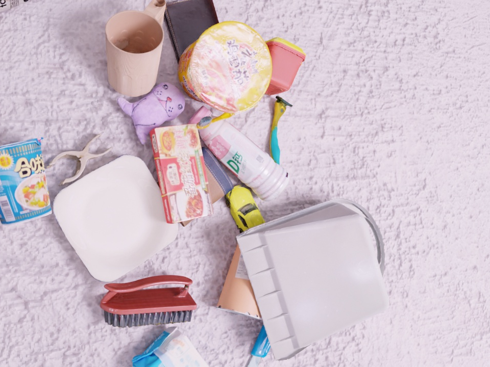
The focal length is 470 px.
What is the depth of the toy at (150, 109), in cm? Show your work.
Edges: (132, 122), (182, 93)
Physical span parallel to the image plane ~ 9.5 cm
Span in pixels = sqrt((182 - 132)**2 + (122 - 93)**2) = 58 px
Depth = focal length * physical span / span in pixels = 470 * 9.5 / 58 = 77.0 cm
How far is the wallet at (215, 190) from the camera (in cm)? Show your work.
Edges: (206, 147), (184, 226)
Physical span parallel to the image plane ~ 13.8 cm
Span in pixels = sqrt((206 - 184)**2 + (226 - 147)**2) = 82 px
Depth = focal length * physical span / span in pixels = 470 * 13.8 / 82 = 79.1 cm
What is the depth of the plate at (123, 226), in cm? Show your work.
Edges: (70, 245), (160, 190)
Physical span parallel to the image plane ~ 16.4 cm
Span in pixels = sqrt((160 - 70)**2 + (245 - 190)**2) = 105 px
Depth = focal length * physical span / span in pixels = 470 * 16.4 / 105 = 73.4 cm
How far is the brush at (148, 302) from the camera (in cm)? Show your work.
Edges: (100, 306), (192, 297)
Physical span parallel to the image plane ~ 14.3 cm
Span in pixels = sqrt((192 - 100)**2 + (306 - 297)**2) = 92 px
Depth = focal length * physical span / span in pixels = 470 * 14.3 / 92 = 73.1 cm
